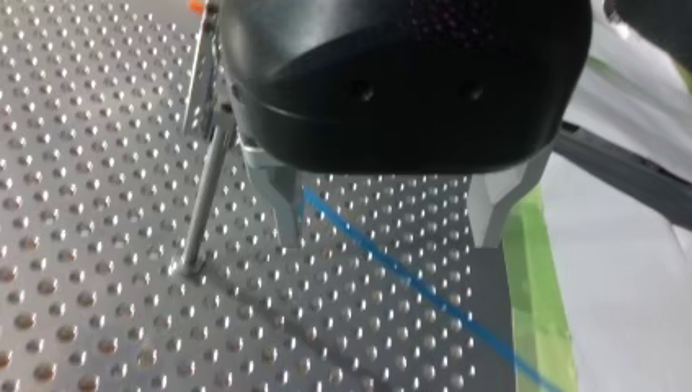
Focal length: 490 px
nearer the camera, point 451,227 or point 142,296: point 142,296
deeper of point 240,263 and point 217,89: point 240,263
point 240,263 to point 142,296 dist: 60mm
camera-to-point 407,231 distance: 379mm
